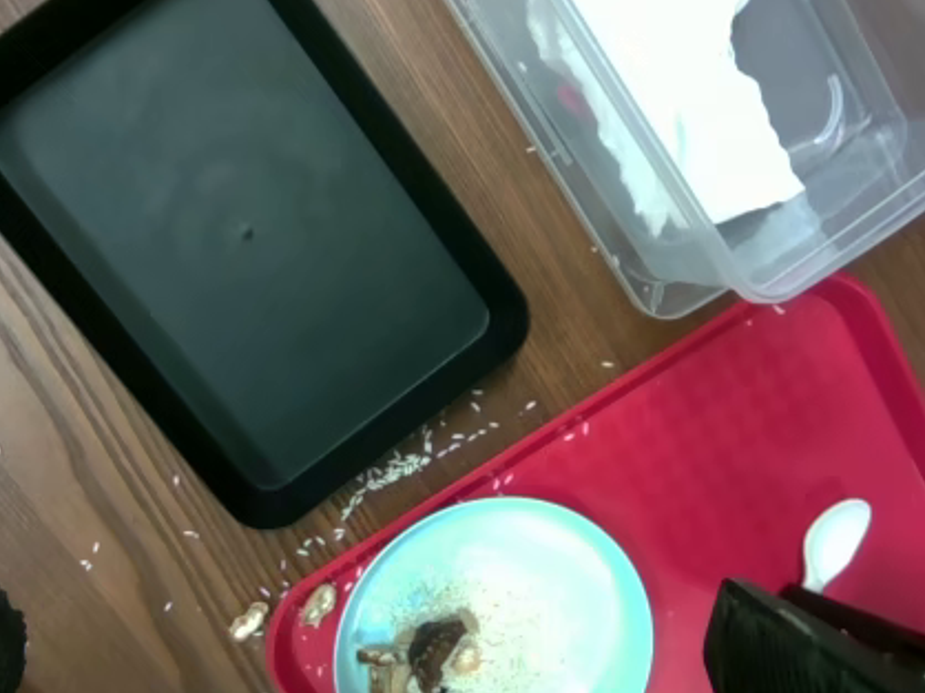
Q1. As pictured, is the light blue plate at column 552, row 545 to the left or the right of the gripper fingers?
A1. Right.

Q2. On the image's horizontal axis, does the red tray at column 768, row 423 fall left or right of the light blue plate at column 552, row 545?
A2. Right.

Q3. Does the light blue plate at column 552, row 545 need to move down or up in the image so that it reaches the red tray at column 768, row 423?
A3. Up.

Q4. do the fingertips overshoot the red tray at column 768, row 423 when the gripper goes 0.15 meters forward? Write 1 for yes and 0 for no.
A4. 0

